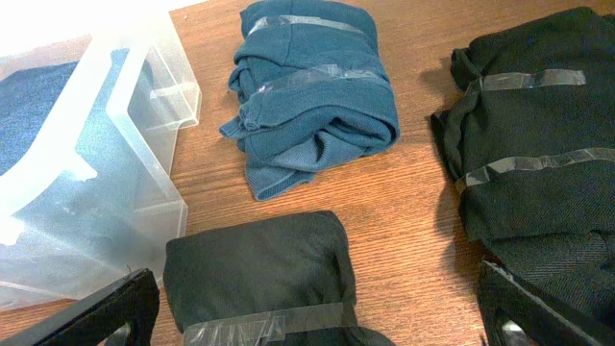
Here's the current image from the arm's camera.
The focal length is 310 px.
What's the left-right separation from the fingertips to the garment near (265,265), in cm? Left 2.3 centimeters
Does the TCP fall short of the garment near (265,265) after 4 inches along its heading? No
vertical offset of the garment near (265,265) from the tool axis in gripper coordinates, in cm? Down 5.5 centimeters
